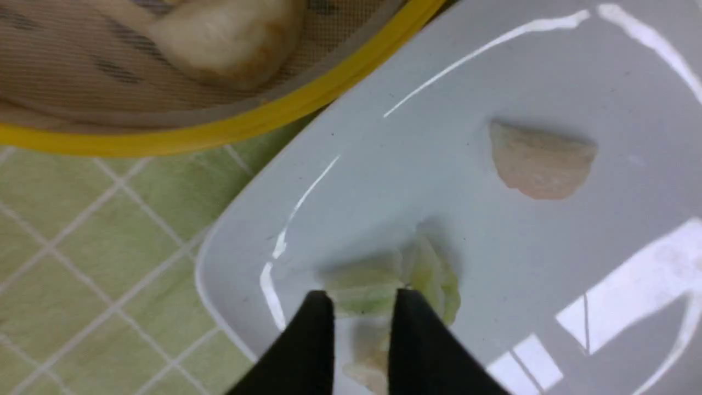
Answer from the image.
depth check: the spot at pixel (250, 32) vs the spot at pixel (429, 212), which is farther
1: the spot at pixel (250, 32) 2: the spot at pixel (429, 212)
2
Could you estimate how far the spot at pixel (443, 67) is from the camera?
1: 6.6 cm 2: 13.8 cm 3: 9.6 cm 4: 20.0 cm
4
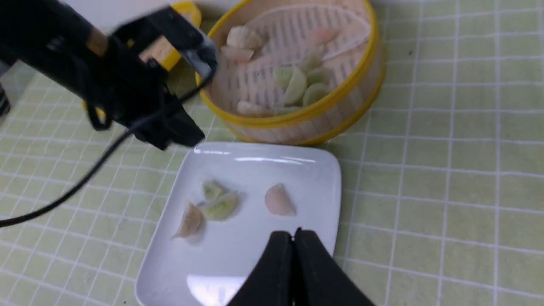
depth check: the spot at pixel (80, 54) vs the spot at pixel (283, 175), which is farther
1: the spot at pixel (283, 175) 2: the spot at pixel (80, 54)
1
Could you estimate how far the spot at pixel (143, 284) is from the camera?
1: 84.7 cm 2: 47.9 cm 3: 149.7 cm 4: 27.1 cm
2
